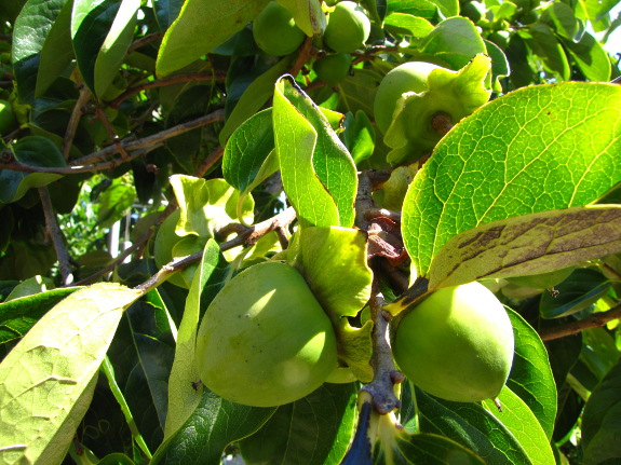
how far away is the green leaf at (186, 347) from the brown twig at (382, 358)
Approximately 8.0 cm
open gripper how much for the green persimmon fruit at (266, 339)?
Approximately 4.8 cm
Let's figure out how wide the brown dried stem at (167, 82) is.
Approximately 0.5 cm
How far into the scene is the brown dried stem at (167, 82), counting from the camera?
Approximately 64.1 cm
